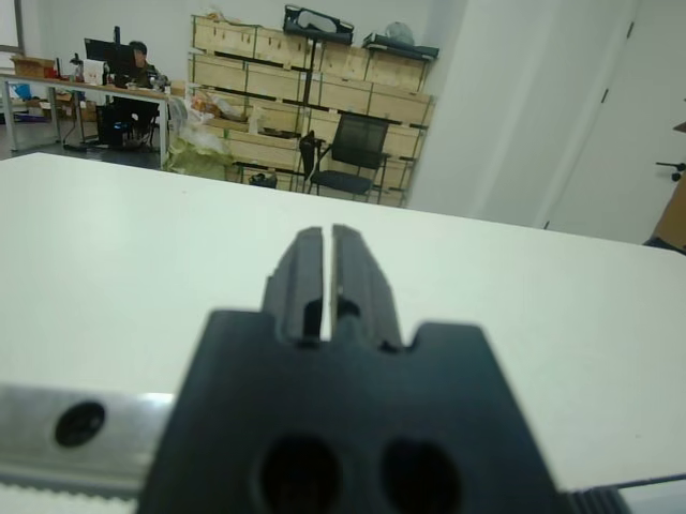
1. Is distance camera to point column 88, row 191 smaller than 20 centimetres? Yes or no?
no
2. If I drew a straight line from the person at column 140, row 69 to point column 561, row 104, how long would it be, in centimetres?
323 centimetres
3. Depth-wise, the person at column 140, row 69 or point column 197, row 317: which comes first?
point column 197, row 317
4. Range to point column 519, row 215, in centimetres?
228 centimetres
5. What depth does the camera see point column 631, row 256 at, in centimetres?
57 centimetres
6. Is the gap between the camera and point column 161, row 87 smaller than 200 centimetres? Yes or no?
no
